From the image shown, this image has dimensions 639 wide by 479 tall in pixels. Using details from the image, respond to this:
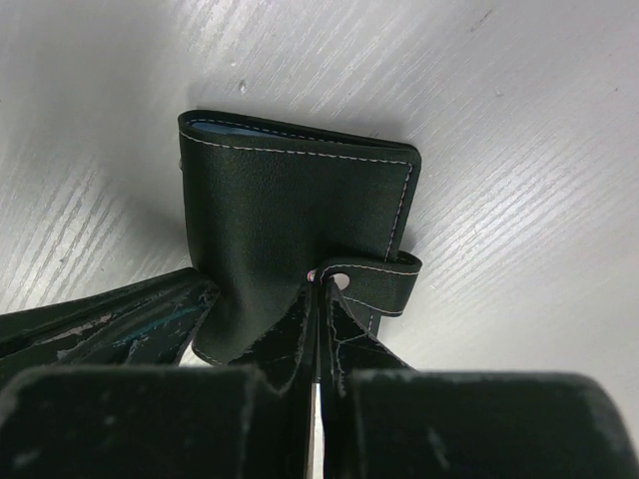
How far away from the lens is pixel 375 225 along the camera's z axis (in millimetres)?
144

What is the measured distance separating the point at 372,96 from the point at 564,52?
5.4 centimetres

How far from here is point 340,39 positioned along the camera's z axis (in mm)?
121

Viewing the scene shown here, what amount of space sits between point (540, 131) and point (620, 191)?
0.120 feet

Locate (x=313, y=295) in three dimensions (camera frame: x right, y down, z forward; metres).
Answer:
(-0.002, 0.017, 0.129)

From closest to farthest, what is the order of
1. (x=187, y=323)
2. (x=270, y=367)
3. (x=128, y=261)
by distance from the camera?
(x=270, y=367), (x=187, y=323), (x=128, y=261)

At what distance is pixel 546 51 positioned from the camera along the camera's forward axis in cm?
11.8

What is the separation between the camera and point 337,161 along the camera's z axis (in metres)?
0.13

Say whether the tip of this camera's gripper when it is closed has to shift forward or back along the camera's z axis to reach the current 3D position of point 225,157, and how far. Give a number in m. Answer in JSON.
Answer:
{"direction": "back", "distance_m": 0.019}

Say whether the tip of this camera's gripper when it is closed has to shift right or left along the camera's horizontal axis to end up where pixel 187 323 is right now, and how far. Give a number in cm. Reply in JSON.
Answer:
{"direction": "left", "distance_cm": 4.7}

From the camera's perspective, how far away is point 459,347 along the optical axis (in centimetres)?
18.8

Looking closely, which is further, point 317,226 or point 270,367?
point 317,226

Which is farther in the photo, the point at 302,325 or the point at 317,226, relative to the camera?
the point at 317,226

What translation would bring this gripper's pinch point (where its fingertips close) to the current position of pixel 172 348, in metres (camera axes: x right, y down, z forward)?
(-0.051, 0.022, 0.004)

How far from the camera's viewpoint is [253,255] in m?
0.15

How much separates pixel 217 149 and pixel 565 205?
0.380 feet

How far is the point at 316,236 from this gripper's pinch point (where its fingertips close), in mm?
19

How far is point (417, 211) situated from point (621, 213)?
6.8 cm

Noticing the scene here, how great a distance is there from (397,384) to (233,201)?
0.11 meters

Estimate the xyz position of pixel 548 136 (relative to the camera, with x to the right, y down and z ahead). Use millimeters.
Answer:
(71, -32, 132)

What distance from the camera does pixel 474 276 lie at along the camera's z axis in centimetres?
16.6

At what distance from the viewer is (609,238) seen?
151 mm

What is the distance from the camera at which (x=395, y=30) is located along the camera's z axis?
4.67 inches

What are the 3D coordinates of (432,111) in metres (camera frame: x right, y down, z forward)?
(0.034, -0.039, 0.130)

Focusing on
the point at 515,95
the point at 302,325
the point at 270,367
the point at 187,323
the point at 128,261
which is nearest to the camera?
the point at 270,367

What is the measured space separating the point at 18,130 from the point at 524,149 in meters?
0.17
